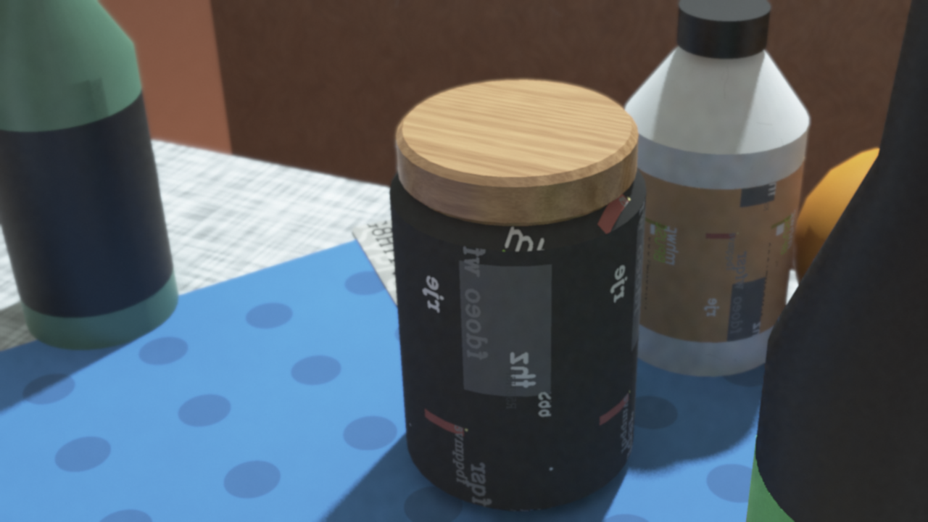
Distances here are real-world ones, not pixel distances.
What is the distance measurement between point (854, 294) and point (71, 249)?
12.79 inches

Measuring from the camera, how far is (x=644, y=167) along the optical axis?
1.374 feet

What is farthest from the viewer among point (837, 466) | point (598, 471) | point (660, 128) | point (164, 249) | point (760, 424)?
point (164, 249)

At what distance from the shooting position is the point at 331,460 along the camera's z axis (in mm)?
413

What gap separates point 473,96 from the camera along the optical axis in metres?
0.373

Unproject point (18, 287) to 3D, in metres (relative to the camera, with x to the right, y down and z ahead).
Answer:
(-0.172, 0.010, 0.473)

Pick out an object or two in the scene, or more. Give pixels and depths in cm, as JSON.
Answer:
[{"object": "bottle", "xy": [717, 191], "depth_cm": 40.8}]

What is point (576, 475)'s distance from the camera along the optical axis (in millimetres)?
379

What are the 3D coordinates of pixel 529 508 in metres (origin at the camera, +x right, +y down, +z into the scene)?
(0.020, 0.077, 0.381)

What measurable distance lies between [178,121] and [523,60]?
1.832m

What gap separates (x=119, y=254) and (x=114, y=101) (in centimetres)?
5.9

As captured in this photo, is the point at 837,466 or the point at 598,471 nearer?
the point at 837,466

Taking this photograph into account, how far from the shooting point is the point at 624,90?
0.670 metres

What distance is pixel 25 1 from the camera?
1.366 ft

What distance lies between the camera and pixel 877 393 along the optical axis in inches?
7.78

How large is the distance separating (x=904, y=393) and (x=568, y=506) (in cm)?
20.7

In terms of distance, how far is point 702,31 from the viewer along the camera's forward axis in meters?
0.399
